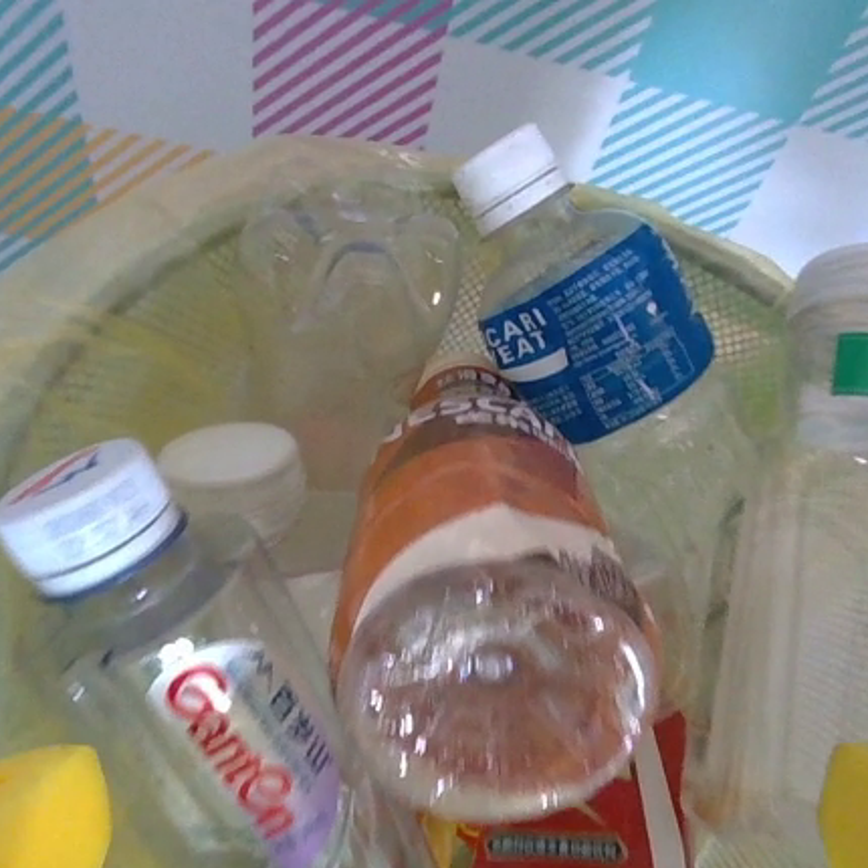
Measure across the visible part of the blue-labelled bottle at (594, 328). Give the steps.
True span ≈ 13.8 cm
Opposite edges: (500, 140), (723, 586)
Apparent span = √((723 − 500)² + (586 − 140)²) = 499 px
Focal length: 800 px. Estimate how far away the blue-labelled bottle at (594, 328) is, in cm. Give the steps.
Distance = focal length × true span / apparent span = 800 × 13.8 / 499 = 22.1 cm
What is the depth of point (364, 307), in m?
0.215
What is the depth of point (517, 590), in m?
0.127
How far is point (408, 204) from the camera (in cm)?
23.1
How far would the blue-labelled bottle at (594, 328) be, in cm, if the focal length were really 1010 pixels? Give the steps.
Distance = focal length × true span / apparent span = 1010 × 13.8 / 499 = 27.9 cm
